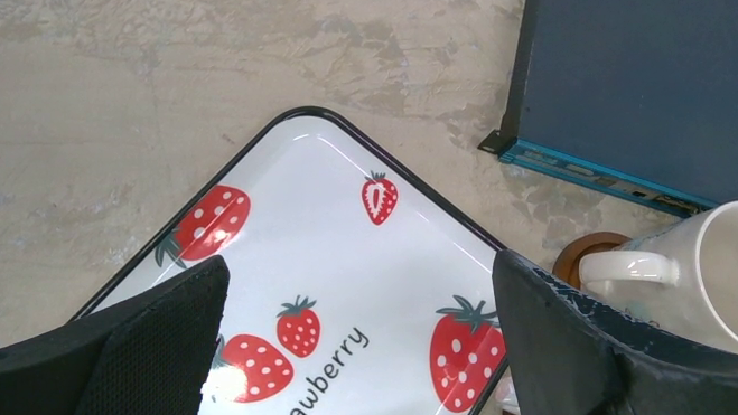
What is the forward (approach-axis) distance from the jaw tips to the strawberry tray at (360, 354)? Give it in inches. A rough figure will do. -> 3 inches
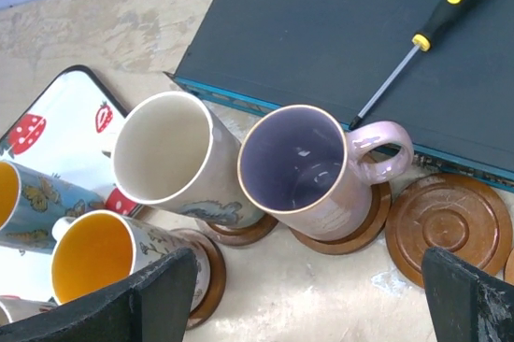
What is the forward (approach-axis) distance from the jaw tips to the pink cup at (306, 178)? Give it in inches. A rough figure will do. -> 8 inches
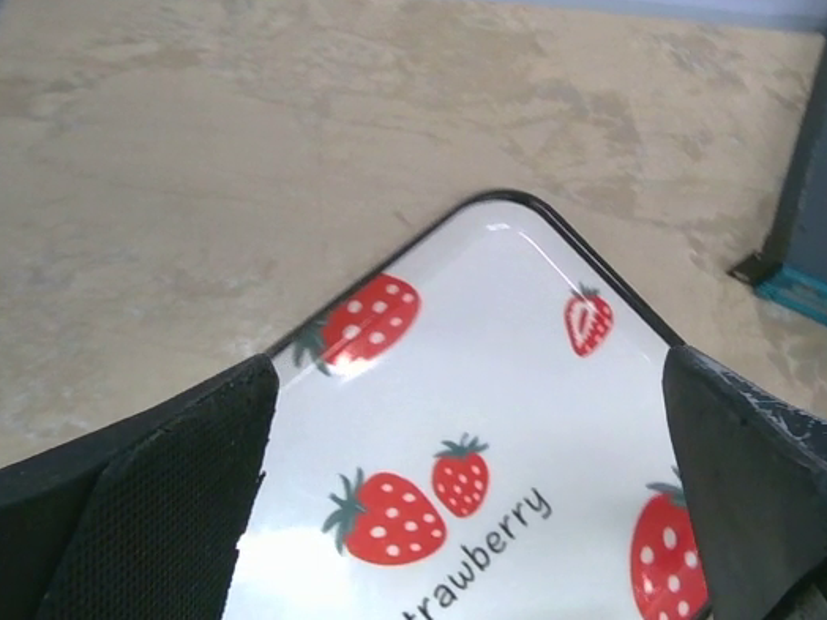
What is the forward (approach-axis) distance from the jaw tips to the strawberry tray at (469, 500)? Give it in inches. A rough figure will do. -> 3 inches
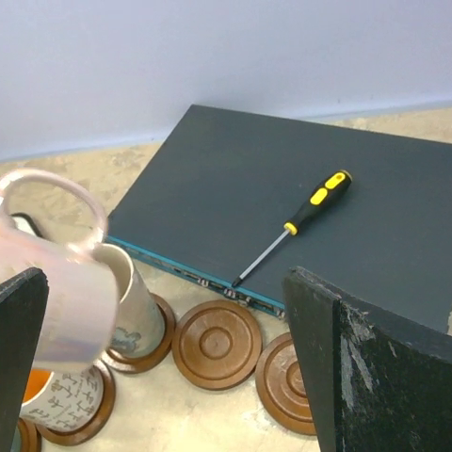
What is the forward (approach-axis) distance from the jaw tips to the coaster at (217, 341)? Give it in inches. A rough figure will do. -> 5 inches
